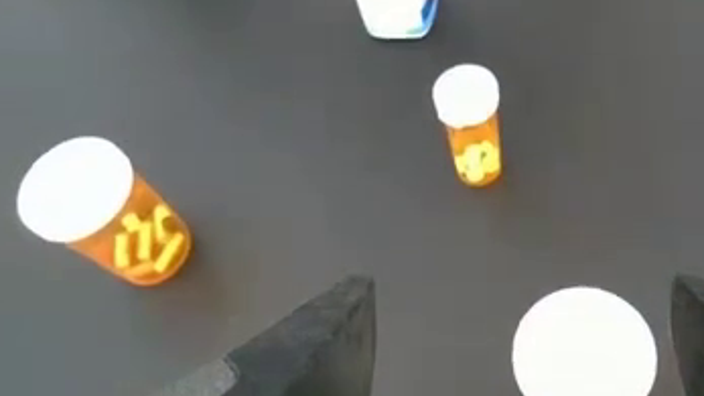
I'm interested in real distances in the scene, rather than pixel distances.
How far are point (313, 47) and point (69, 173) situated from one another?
149mm

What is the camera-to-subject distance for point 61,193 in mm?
288

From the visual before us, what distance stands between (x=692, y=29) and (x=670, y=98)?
47mm

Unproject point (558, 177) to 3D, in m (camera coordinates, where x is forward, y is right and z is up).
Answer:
(0.303, 0.099, 0.010)

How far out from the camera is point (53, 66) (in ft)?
1.391

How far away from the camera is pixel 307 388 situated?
0.246 feet

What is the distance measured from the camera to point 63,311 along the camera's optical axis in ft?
1.116

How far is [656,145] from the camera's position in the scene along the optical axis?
0.973ft

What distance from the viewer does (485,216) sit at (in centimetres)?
30.4

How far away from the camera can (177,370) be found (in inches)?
12.19

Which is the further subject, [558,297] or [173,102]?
[173,102]

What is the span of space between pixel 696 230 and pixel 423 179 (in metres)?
0.130

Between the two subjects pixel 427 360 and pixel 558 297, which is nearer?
pixel 558 297

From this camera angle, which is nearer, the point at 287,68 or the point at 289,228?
the point at 289,228

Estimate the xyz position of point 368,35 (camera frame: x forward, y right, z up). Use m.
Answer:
(0.374, 0.011, 0.091)

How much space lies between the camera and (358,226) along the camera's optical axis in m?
0.319

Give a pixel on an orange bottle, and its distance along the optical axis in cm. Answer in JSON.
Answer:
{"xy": [583, 366], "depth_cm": 19.9}

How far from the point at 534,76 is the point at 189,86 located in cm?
19.3
